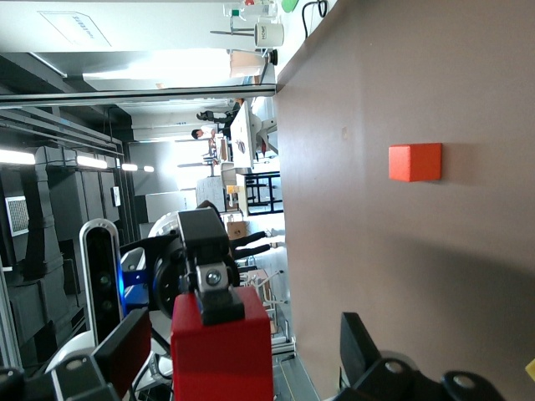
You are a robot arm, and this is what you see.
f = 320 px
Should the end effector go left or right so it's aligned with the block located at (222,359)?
left
